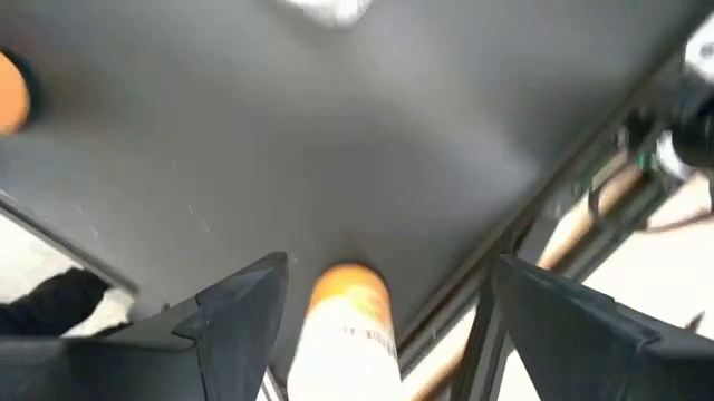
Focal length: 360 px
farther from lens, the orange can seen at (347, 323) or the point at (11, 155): The point at (11, 155)
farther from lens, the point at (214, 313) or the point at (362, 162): The point at (362, 162)
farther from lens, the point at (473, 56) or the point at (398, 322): The point at (398, 322)
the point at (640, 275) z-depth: 0.295 m
